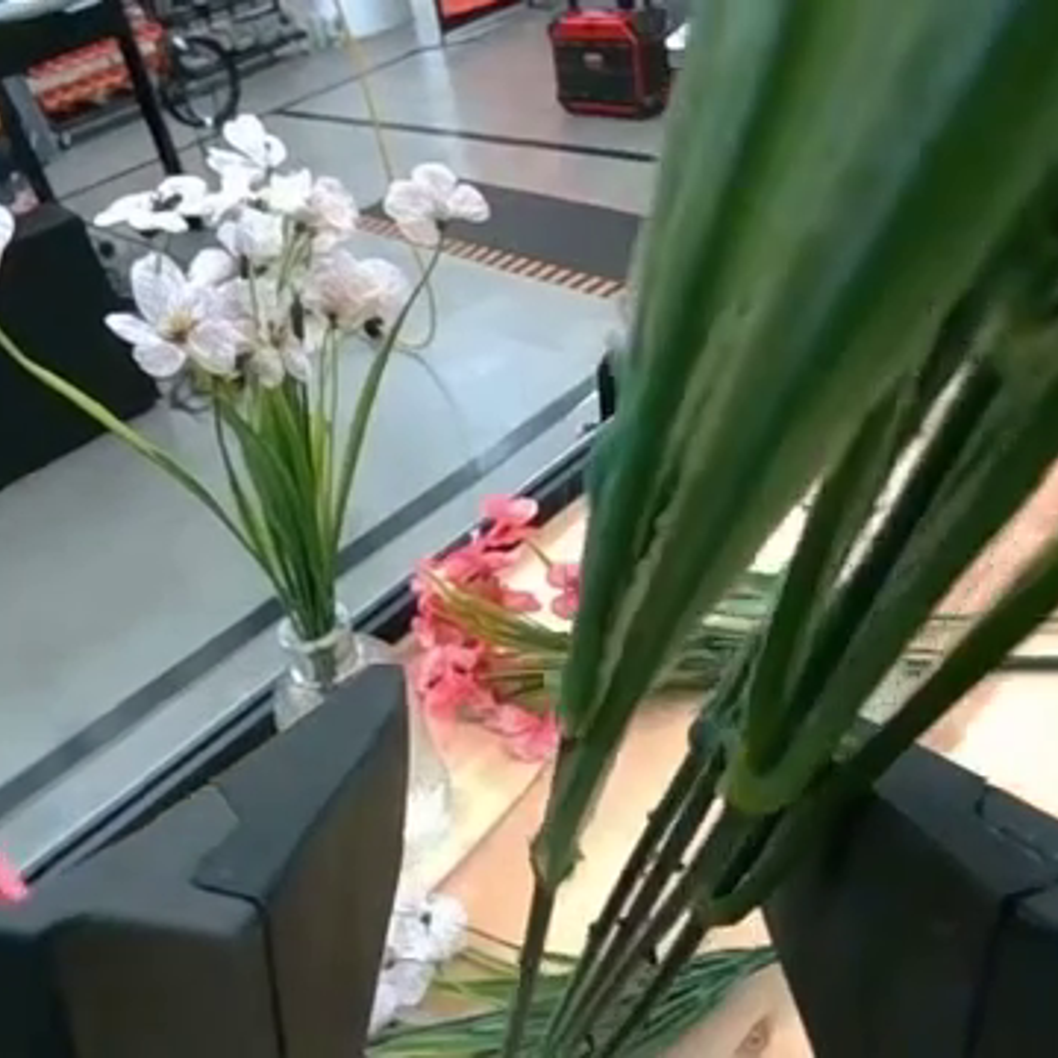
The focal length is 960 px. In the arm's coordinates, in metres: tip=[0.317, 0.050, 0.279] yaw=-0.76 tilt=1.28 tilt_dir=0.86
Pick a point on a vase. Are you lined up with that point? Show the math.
Vase: at (327, 659)
Spot straight below the gripper: below the image
Offset right in the image: about -0.099 m
Offset up in the image: about 0.198 m
Image right, in the arm's axes = (cos(yaw), sin(yaw)) = (cos(-0.76), sin(-0.76)) = (0.725, -0.689)
Image up, in the arm's axes = (-sin(yaw), cos(yaw)) = (0.689, 0.725)
Move = offset right * image right + offset up * image up = -0.099 * (0.725, -0.689) + 0.198 * (0.689, 0.725) = (0.065, 0.212) m
Goal = tip + move = (0.317, 0.050) + (0.065, 0.212) = (0.382, 0.262) m
Distance to move = sqrt(0.065^2 + 0.212^2) = 0.222 m
Lined up (within 0.02 m)? 0.222 >= 0.02, so no
